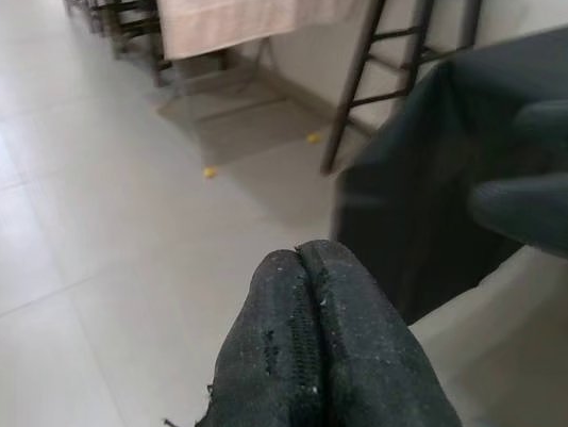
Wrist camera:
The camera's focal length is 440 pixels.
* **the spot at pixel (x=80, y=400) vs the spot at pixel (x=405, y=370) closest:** the spot at pixel (x=405, y=370)
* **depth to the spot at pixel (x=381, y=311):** 7.1 centimeters
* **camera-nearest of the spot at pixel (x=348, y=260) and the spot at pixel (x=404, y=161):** the spot at pixel (x=348, y=260)
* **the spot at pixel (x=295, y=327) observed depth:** 6.7 centimeters
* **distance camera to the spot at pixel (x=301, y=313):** 7.0 centimeters
